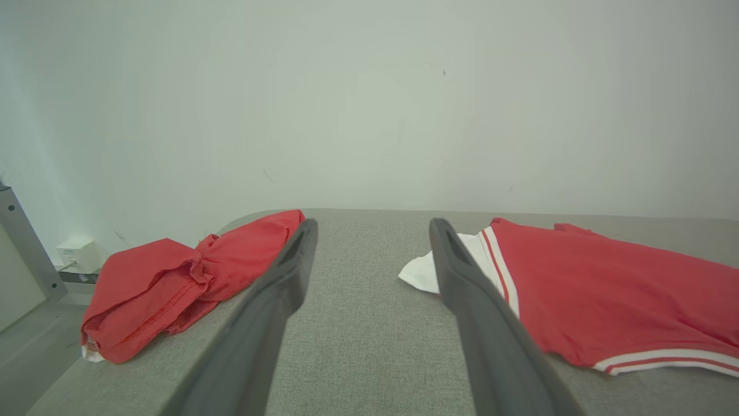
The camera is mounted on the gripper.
The real width of the red cloth at x=165, y=281 is roughly 3.4 inches.
